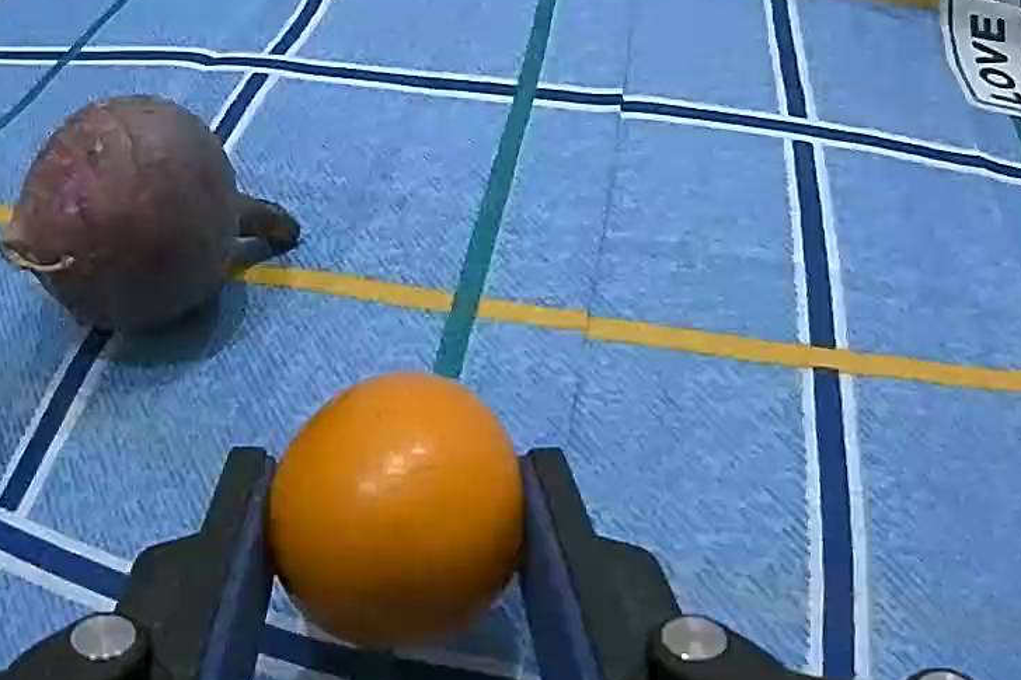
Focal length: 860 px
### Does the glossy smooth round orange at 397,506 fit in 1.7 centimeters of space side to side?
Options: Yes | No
No

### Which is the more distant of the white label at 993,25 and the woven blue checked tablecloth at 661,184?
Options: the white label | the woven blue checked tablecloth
the white label

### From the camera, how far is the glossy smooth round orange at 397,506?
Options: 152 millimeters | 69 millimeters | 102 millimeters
102 millimeters

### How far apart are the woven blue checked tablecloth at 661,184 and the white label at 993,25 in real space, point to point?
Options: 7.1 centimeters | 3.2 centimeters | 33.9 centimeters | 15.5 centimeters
15.5 centimeters

